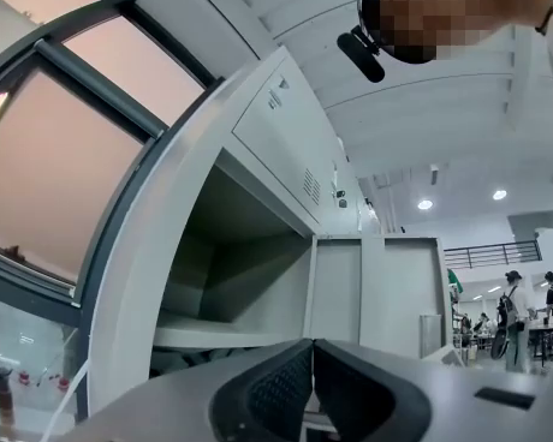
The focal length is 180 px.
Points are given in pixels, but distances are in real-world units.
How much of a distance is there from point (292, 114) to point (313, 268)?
0.334 metres

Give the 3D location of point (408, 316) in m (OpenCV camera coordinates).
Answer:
(0.215, 0.153, 0.224)

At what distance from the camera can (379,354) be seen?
0.068 m

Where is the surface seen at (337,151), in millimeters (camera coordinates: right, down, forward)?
(208, -252, 619)

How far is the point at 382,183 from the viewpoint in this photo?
4.717m

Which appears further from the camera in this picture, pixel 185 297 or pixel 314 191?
pixel 185 297

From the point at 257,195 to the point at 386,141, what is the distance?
76.40 inches

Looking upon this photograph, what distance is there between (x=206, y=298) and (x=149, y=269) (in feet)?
1.518

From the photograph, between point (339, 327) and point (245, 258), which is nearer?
point (339, 327)

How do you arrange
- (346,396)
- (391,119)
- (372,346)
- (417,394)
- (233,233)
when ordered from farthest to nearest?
(391,119) → (233,233) → (372,346) → (346,396) → (417,394)

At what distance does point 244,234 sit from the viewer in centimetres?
48.6

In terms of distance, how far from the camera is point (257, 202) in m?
0.321

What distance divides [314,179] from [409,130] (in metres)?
1.757

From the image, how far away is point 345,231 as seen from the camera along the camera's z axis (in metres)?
0.541

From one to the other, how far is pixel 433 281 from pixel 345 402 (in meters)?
0.296

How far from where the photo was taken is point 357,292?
280 mm

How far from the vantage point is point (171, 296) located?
0.470 metres

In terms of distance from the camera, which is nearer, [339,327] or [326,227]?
[339,327]

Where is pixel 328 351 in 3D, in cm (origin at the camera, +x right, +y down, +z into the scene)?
(2.7, 7.2, 8.2)

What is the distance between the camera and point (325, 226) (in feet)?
1.366

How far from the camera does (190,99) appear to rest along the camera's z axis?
42.11 inches

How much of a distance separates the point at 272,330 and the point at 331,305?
14.1 centimetres

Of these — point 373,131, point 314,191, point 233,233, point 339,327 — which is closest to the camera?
point 339,327
